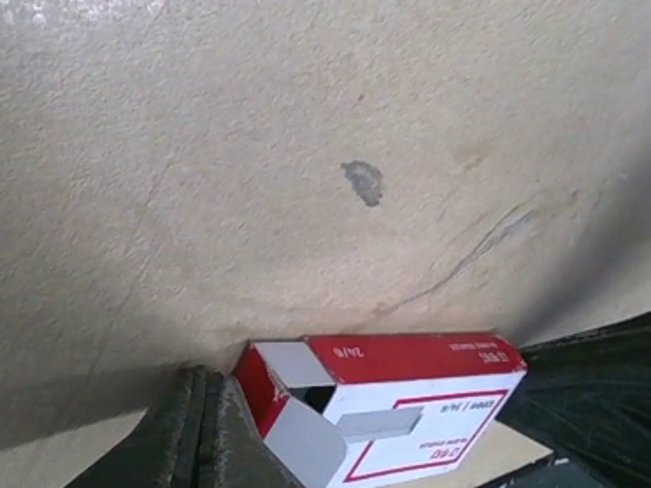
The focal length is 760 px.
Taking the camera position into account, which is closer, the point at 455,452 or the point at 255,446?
the point at 255,446

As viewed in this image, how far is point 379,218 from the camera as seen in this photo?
0.492 feet

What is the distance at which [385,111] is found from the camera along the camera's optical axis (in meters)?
0.134

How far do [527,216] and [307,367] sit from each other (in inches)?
2.61

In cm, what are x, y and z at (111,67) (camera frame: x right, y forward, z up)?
(-2.9, 9.9, 2.4)

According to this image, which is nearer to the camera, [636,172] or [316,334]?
[316,334]

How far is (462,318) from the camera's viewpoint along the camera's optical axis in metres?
0.192

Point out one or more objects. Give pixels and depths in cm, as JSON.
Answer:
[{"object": "red-and-white staple box", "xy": [404, 397], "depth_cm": 16.6}]

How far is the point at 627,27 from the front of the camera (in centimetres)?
15.8

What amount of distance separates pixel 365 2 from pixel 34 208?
0.193ft

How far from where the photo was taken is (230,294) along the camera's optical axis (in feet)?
0.456

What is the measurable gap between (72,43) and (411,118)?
2.57 inches

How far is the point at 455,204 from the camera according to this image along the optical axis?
162mm

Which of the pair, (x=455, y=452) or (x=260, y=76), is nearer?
(x=260, y=76)

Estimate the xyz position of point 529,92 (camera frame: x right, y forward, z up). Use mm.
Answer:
(39, 153, 30)

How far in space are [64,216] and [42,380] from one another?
33 millimetres

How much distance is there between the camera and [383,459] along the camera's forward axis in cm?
17.7

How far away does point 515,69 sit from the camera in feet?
0.481
